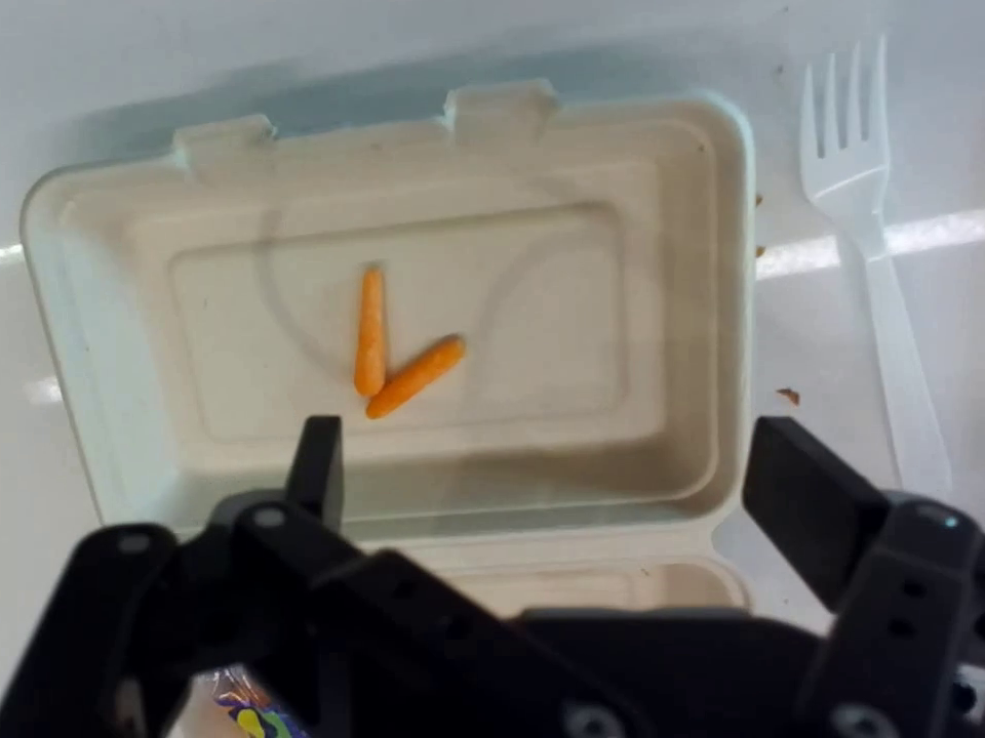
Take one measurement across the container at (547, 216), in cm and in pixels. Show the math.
True size: about 22.5 cm
Edges: (51, 344), (749, 344)
Apparent size = 749 - 51 = 698 px
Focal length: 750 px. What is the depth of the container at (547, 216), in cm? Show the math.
Depth = focal length * true size / apparent size = 750 * 22.5 / 698 = 24.2 cm
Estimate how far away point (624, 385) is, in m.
0.275
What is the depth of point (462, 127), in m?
0.229
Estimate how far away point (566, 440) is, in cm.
28.4
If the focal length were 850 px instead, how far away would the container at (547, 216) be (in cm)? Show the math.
Depth = focal length * true size / apparent size = 850 * 22.5 / 698 = 27.4 cm
